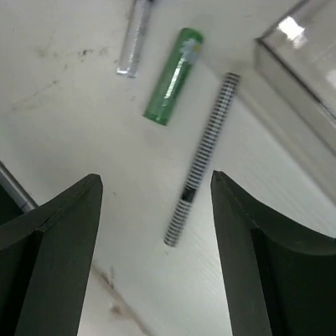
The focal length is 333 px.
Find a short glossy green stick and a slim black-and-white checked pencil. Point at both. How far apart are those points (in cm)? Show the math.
Short glossy green stick: at (172, 75), depth: about 23.2 cm
Slim black-and-white checked pencil: at (202, 157), depth: about 23.5 cm
Difference across the image: about 6.1 cm
Depth difference = 23.5 - 23.2 = 0.3 cm
Straight-line distance = sqrt(difference across the image^2 + depth difference^2) = sqrt(6.1^2 + 0.3^2) = 6.1 cm
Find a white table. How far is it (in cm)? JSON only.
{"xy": [23, 18], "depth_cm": 26.7}
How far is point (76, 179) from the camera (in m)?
0.257
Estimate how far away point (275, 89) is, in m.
0.226
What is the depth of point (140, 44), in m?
0.246
